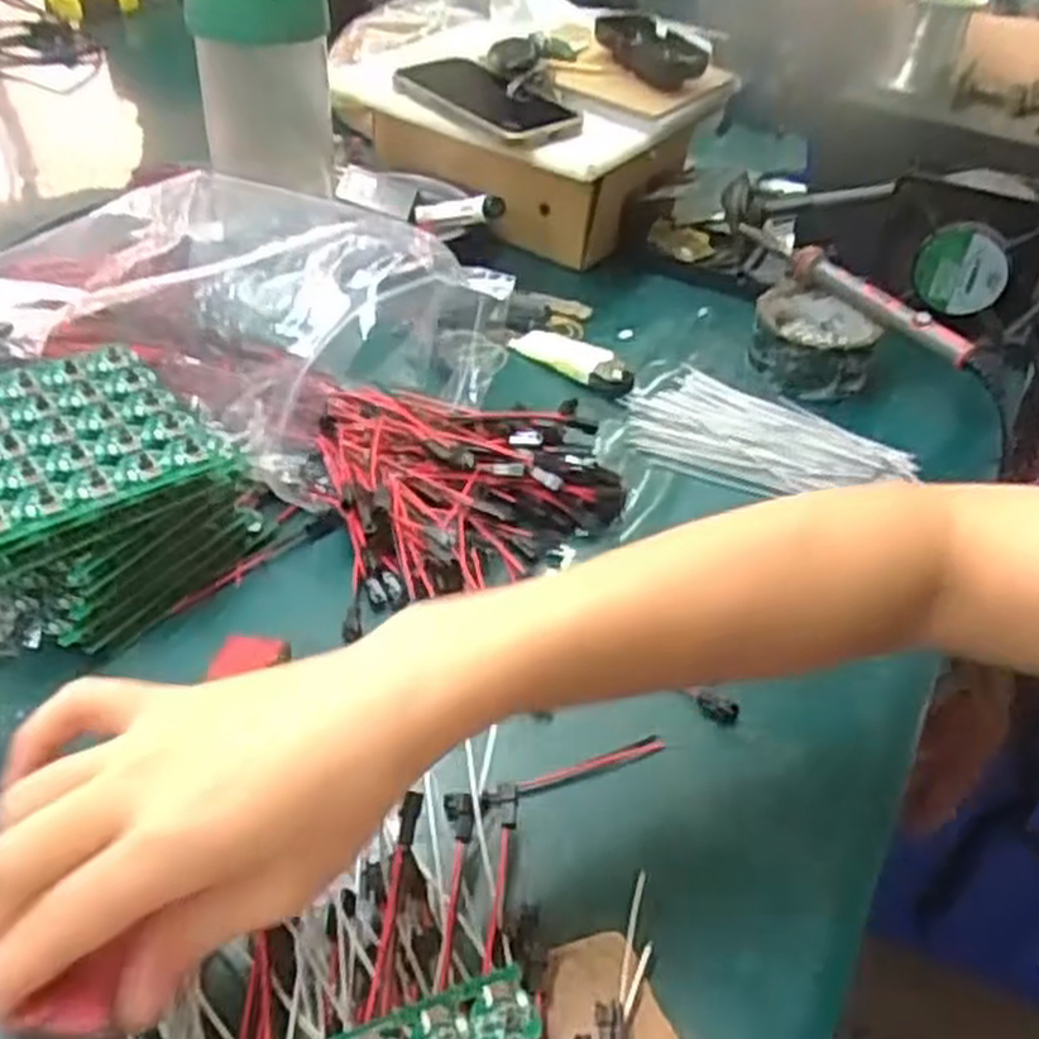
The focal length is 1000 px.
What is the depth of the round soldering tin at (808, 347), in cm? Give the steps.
Edges: (754, 321), (870, 370)
Physical size ≈ 8.6 cm
Size in the image = sqrt((870 - 754)^2 + (370 - 321)^2) = 126 px
Depth = focal length * physical size / size in the image = 1000 * 8.6 / 126 = 68.3 cm
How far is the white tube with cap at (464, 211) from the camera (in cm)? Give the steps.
Edges: (412, 220), (505, 205)
Physical size ≈ 6.9 cm
Size in the image = sqrt((505 - 412)^2 + (220 - 205)^2) = 94 px
Depth = focal length * physical size / size in the image = 1000 * 6.9 / 94 = 73.4 cm
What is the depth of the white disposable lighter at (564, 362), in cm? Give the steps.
Edges: (513, 337), (632, 388)
Physical size ≈ 8.6 cm
Size in the image = sqrt((632 - 513)^2 + (388 - 337)^2) = 129 px
Depth = focal length * physical size / size in the image = 1000 * 8.6 / 129 = 66.7 cm
